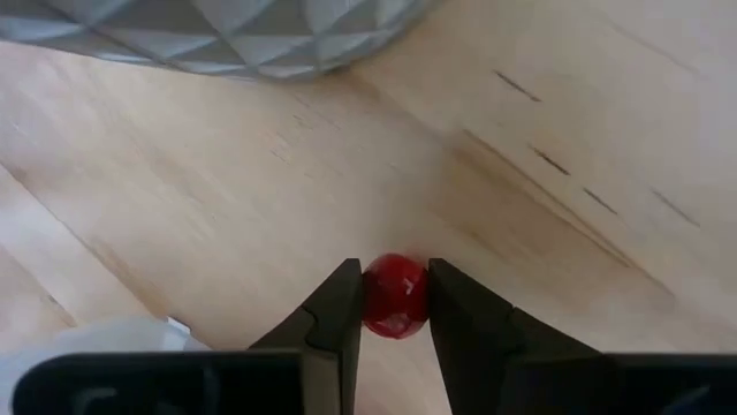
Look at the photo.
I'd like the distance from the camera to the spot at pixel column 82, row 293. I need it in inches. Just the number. 7.6
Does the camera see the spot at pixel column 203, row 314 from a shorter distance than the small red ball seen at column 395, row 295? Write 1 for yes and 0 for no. 0
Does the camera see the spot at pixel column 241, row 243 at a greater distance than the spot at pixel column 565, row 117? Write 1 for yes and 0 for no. 1
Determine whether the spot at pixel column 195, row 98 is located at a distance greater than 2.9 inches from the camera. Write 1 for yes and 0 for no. 1
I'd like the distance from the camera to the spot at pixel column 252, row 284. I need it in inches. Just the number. 5.7
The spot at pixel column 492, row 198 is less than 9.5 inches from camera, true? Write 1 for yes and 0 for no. 1
